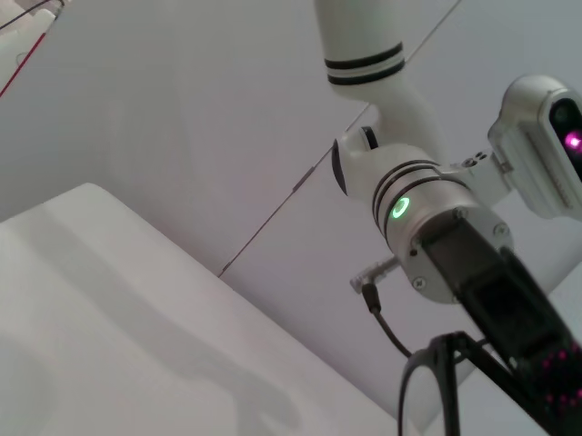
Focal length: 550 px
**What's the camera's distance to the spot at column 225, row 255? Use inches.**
29.8 inches

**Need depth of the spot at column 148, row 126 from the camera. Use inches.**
28.0 inches

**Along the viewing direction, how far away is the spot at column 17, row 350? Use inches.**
15.0 inches

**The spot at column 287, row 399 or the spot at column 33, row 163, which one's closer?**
the spot at column 287, row 399

